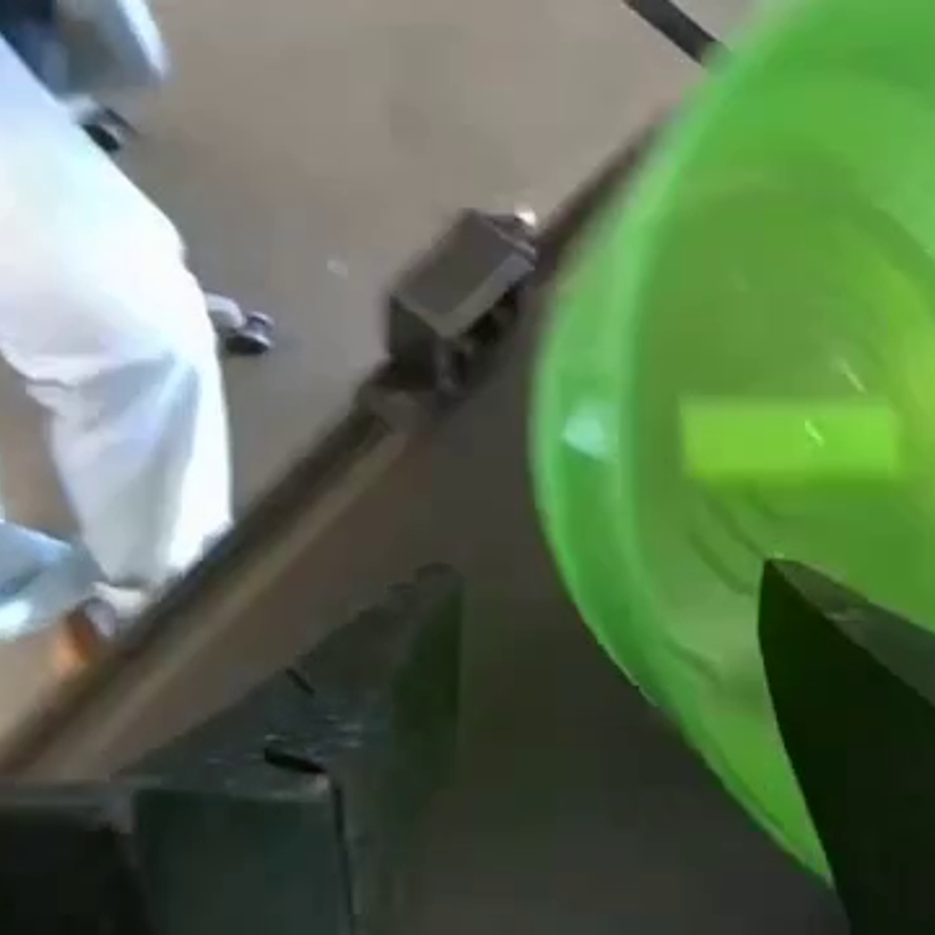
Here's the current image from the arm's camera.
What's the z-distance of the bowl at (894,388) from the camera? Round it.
I'd say 7in.

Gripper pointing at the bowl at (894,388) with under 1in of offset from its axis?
nope

